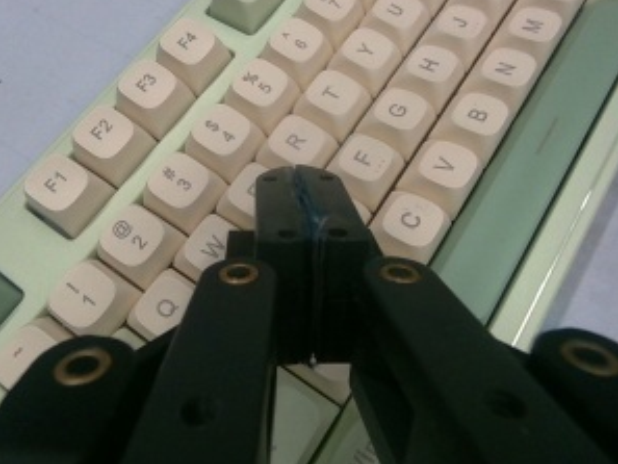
Say the depth of the surface at (263, 194). (Unit: inches) No need to be exact. Depth: 4 in.
Checking: how far is the surface at (155, 323) from my camera right now in inches? No need to be exact. Depth: 4 in.
Which is nearer to the camera, would you say: the surface at (261, 86) or the surface at (329, 379)? That's the surface at (329, 379).
Which one is less deep in the scene, the surface at (82, 450) or the surface at (336, 159)? The surface at (82, 450) is closer.
Give the depth of the surface at (554, 46) relative to the camera. (Unit: inches) No need to be exact. Estimated at 6 in.
